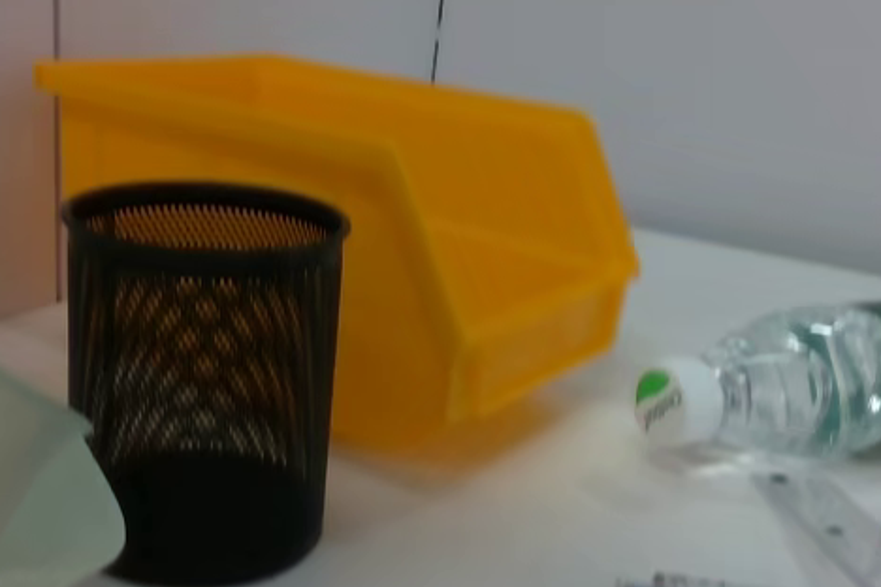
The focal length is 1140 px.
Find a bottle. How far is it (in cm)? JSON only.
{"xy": [817, 379], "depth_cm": 41.5}
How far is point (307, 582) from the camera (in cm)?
33.6
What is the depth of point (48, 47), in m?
0.51
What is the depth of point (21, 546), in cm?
27.8
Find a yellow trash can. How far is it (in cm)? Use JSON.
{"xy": [492, 260], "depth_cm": 50.1}
